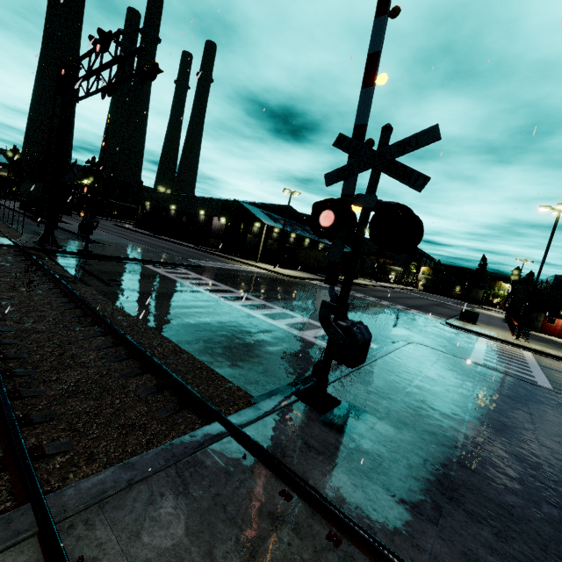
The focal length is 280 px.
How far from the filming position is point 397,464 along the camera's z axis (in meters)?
4.12

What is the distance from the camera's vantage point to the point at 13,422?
3.16m

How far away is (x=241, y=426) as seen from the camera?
13.6 feet

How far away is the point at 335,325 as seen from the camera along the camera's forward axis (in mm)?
5000

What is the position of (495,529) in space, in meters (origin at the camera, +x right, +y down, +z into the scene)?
(2.59, 2.99, 3.39)

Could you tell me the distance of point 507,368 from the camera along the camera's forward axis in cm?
1277

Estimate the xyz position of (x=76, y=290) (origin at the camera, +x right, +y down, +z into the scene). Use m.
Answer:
(-6.78, 0.31, 9.34)

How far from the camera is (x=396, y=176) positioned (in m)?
4.62

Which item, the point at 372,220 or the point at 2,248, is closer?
the point at 372,220

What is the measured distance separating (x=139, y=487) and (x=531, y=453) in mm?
6761

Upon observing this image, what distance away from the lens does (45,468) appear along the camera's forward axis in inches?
116

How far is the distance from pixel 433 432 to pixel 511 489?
49.5 inches

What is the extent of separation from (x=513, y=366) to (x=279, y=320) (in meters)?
11.4

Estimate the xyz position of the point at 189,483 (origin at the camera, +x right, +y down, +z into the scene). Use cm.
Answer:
(-100, 220, 305)

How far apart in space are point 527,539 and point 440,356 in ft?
27.1

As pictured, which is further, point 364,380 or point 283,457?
point 364,380

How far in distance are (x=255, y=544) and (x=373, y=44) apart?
24.3 ft

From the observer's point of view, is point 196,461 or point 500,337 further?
point 500,337

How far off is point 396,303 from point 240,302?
22.4m

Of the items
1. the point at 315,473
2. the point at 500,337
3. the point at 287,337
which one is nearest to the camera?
the point at 315,473

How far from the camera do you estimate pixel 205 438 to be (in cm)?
374

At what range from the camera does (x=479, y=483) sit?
4.14m

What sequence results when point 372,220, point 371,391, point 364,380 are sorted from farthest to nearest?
point 364,380
point 371,391
point 372,220
